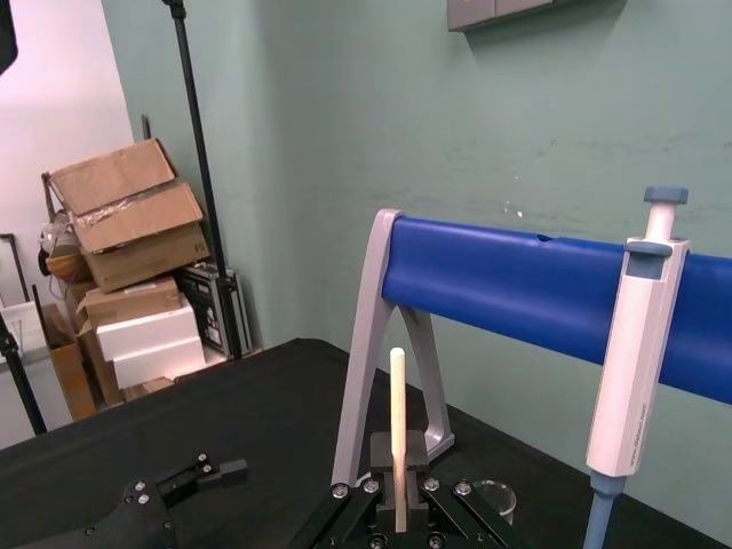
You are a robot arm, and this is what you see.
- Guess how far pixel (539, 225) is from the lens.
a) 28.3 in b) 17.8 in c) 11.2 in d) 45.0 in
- a) 28.3 in
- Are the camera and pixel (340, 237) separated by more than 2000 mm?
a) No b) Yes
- a) No
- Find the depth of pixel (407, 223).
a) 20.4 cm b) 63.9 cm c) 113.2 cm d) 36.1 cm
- d) 36.1 cm
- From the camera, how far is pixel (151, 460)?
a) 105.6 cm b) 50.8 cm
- b) 50.8 cm
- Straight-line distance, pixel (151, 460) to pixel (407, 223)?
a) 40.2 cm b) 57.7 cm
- a) 40.2 cm
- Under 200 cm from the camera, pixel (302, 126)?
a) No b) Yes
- b) Yes
